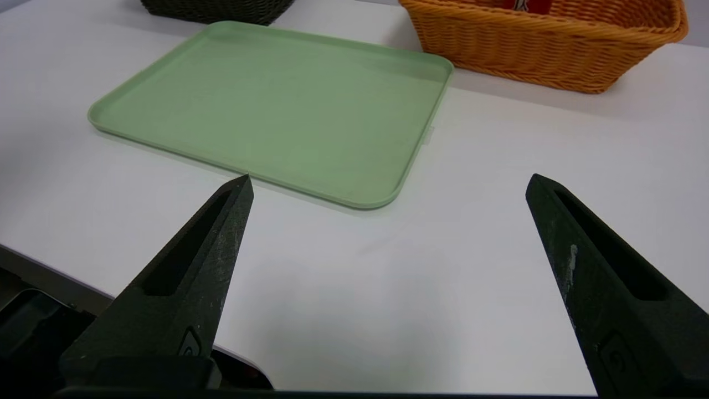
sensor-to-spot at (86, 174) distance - 36.7 centimeters
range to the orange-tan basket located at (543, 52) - 39.1 centimeters
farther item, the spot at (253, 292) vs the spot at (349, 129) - the spot at (349, 129)
